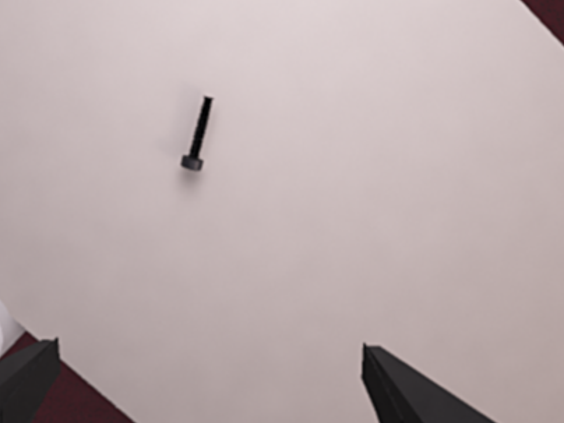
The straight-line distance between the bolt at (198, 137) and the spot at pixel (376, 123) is 0.150 m.
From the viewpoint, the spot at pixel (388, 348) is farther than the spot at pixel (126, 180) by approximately 0.058 m.
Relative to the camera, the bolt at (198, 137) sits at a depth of 0.361 m.
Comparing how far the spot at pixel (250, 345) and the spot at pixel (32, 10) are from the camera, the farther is the spot at pixel (250, 345).
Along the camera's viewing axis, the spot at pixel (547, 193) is 0.407 m out.
